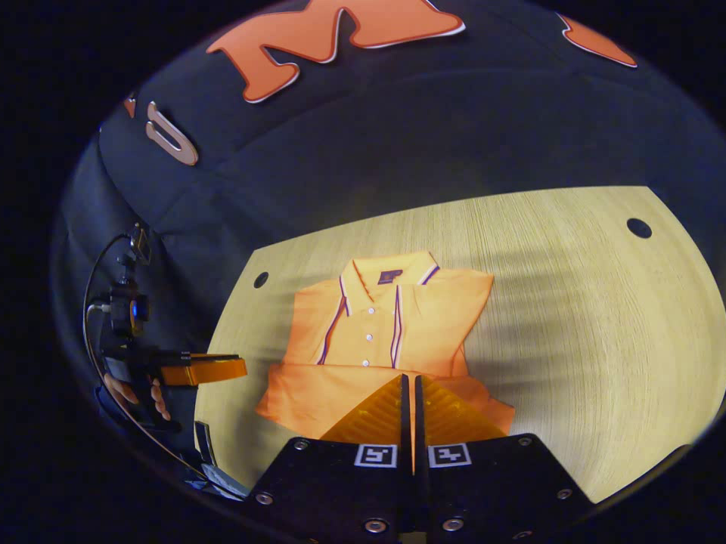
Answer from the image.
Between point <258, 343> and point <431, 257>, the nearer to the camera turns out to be point <431, 257>.
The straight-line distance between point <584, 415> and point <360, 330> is 31.9 centimetres.
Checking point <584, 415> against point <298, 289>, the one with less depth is point <584, 415>.
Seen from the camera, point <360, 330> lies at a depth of 34.1 centimetres.
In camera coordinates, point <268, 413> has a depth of 30.8 centimetres.
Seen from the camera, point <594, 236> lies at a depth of 24.8 centimetres.
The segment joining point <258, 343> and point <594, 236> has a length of 63.9 centimetres.
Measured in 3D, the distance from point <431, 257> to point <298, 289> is 27.2 centimetres.
